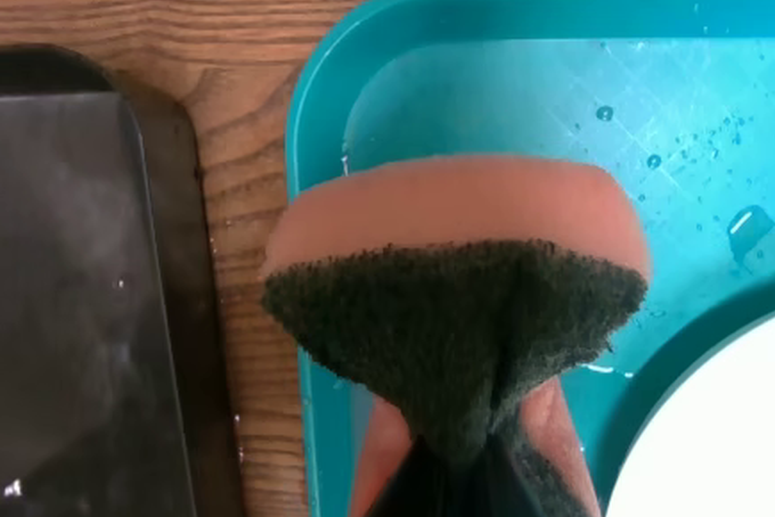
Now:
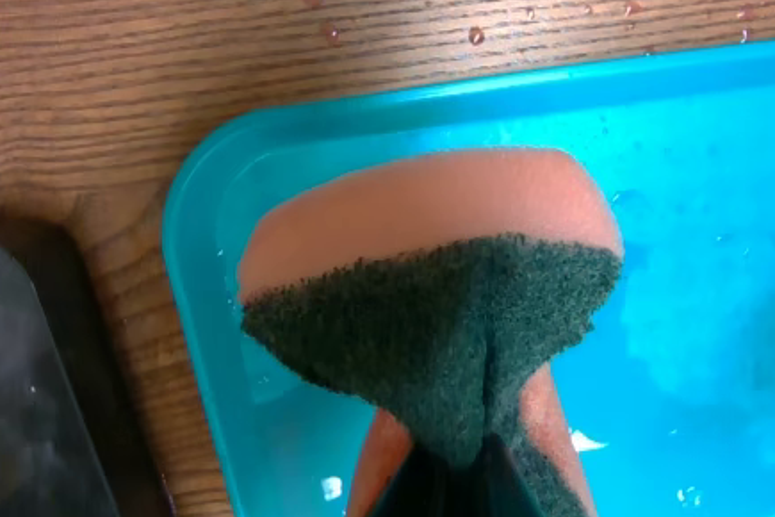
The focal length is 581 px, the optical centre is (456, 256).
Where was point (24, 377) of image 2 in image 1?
[114, 266]
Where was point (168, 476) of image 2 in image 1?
[241, 413]
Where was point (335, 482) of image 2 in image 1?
hidden
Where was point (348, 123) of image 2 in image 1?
[522, 17]
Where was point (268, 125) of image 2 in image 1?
[430, 3]
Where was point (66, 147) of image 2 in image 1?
[203, 13]
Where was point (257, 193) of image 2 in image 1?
[400, 92]
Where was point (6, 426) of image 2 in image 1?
[86, 320]
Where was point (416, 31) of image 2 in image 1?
out of view
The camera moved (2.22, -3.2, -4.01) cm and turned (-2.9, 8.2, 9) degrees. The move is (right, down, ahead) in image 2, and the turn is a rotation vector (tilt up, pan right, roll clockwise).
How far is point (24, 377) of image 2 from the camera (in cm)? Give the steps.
In image 1: (114, 266)
Lens distortion: small
Without the rotation = (114, 266) rotated by (2.9, -8.2, -9) degrees = (-4, 302)
Parallax in y = 302 - 377 = -75 px
Pixels from centre = 302 - 256 = 46 px
Depth = (focal length * move down - pixels from centre * move ahead) / parallax = (581 * (-3.2) - 46 * (-4.01)) / (-75) = (-1859.2 - (-184.46)) / (-75) = -1674.74 / (-75) = 22.3 cm
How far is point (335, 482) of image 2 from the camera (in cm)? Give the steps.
In image 1: hidden, so can't triangulate
Estimated depth ~ 25.2 cm
